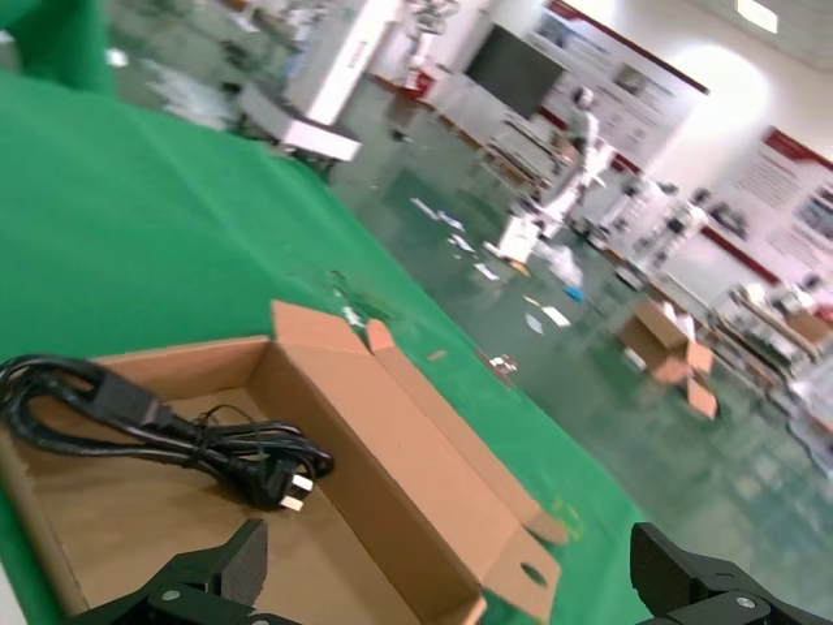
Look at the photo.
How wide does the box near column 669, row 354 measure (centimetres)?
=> Best guess: 37.3 centimetres.
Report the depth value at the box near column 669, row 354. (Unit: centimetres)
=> The camera is 364.6 centimetres from the box near column 669, row 354.
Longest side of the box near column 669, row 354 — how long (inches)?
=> 21.4 inches, roughly.
